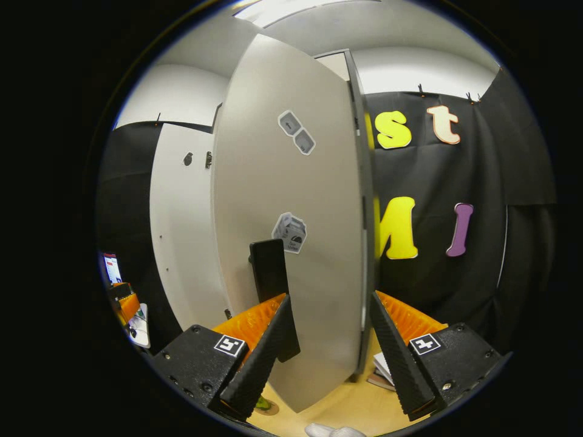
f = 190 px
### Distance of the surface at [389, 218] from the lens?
73.1 cm

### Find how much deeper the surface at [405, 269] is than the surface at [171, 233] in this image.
25.1 cm

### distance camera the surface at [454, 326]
4.9 cm

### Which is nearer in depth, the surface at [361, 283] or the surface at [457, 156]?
the surface at [361, 283]

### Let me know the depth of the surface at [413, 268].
67.4 cm

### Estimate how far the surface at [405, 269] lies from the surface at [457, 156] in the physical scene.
68.0 cm

